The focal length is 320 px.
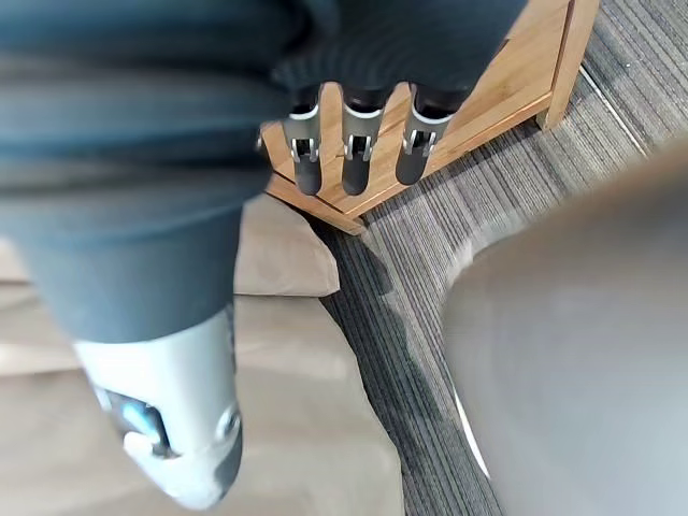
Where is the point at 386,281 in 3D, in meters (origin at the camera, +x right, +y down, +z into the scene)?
(0.102, 0.021, 0.666)

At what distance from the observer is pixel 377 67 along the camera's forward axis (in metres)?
0.06

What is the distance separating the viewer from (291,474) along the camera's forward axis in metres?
0.31

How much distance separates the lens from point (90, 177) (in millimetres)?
43

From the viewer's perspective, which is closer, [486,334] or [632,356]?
[632,356]

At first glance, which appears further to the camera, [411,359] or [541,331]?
[411,359]

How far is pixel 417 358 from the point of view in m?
0.62

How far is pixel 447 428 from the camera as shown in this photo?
580mm

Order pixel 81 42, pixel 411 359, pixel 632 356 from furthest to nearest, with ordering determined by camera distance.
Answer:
pixel 411 359
pixel 632 356
pixel 81 42

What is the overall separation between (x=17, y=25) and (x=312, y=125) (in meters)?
0.11

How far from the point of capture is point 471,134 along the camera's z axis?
573 mm

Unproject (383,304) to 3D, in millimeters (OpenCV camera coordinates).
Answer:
(95, 67, 661)

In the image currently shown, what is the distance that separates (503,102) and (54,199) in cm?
60.9

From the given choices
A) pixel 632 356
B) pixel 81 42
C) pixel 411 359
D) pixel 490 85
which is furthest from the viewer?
pixel 411 359

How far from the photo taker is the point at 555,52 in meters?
0.45

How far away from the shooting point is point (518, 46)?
16.87 inches

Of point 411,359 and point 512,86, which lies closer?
point 512,86

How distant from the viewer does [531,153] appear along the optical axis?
1.919 feet

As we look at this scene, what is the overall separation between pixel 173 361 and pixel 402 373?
61.1cm

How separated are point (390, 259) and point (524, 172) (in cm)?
27.4

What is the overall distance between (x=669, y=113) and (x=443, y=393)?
56.3 centimetres

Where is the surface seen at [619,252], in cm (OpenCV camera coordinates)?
(5.5, -0.4, 6.5)

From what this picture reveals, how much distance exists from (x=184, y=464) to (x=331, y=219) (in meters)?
0.59
